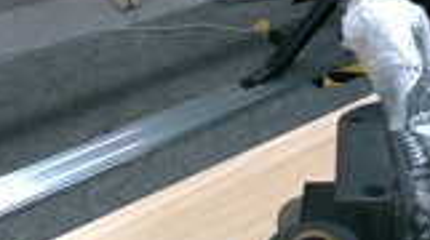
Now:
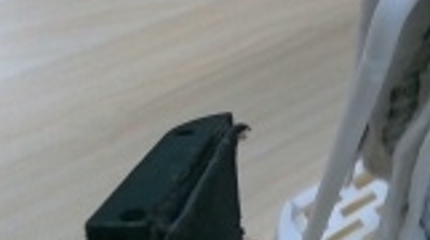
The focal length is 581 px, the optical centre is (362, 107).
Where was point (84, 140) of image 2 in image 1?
out of view
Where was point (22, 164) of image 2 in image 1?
out of view
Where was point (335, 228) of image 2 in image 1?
out of view
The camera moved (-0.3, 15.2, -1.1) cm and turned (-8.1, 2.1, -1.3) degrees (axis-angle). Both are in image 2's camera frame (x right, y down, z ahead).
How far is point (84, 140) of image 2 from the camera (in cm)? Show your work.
Match in image 1: out of view, so can't triangulate
Depth by eye ≈ 29.9 cm
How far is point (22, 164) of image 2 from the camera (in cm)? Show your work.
Match in image 1: out of view, so can't triangulate
Depth by eye ≈ 28.3 cm
